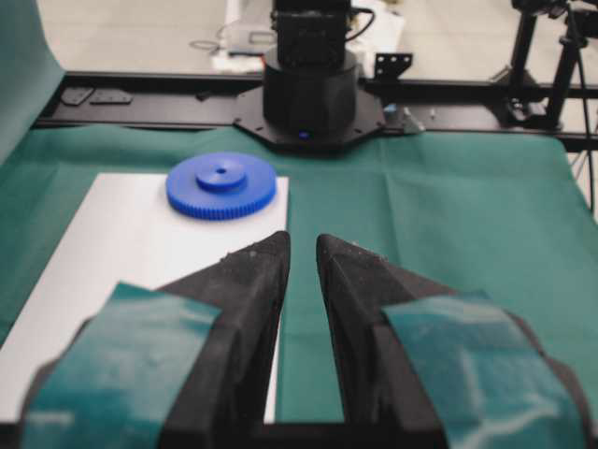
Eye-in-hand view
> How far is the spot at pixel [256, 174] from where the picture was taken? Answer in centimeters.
63.1cm
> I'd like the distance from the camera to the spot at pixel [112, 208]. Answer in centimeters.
59.9cm
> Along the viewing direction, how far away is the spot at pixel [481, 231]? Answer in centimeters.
57.8cm
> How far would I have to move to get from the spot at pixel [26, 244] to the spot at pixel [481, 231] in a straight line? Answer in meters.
0.430m
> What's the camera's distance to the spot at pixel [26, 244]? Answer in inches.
21.5in
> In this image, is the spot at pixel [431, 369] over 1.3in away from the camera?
yes
